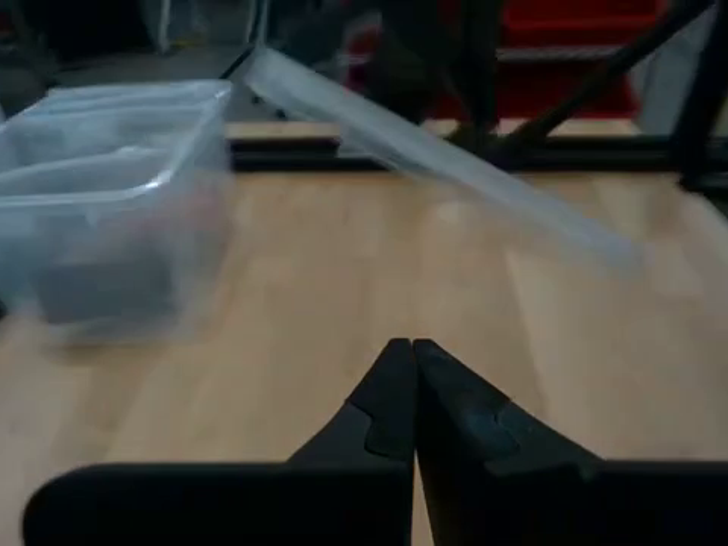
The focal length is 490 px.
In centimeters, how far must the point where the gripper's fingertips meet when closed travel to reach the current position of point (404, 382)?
2.9

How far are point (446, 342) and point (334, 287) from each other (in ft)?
0.408

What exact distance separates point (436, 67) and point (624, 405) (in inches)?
10.56

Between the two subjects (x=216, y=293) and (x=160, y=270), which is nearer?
(x=160, y=270)

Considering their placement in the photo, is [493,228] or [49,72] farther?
[49,72]

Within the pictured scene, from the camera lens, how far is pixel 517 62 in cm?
188.0

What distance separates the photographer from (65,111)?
0.485 m

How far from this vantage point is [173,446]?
1.116 feet

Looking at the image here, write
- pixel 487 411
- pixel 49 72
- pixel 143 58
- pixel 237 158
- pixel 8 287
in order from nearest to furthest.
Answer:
pixel 487 411 → pixel 8 287 → pixel 237 158 → pixel 49 72 → pixel 143 58

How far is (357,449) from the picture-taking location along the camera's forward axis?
6.0cm

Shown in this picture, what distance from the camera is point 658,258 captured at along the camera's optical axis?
487 mm

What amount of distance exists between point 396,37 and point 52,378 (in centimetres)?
36.7

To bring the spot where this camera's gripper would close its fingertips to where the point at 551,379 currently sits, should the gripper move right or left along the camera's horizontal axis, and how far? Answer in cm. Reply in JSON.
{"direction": "right", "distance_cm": 13.2}

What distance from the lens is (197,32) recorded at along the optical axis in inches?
171.26

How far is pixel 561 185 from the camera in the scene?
614 mm

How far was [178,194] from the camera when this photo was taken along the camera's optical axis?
368mm

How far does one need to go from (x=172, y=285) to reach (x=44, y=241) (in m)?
0.092

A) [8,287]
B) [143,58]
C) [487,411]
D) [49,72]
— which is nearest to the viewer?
[487,411]

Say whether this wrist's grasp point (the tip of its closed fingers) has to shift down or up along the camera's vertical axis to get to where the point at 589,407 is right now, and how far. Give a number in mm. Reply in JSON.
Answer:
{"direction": "down", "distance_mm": 77}

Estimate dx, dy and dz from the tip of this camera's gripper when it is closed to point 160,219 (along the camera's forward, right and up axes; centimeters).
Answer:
(23.4, -15.3, 5.7)

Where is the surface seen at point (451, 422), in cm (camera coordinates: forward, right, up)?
(7.0, 1.3, -2.1)

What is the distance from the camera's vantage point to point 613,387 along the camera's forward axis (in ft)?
1.195

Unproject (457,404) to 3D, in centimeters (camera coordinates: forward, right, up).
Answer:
(7.3, 1.4, -2.0)

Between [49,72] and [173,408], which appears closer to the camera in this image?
[173,408]

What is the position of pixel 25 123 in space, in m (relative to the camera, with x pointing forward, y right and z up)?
(0.455, -0.315, 0.139)

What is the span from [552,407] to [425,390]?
310 millimetres
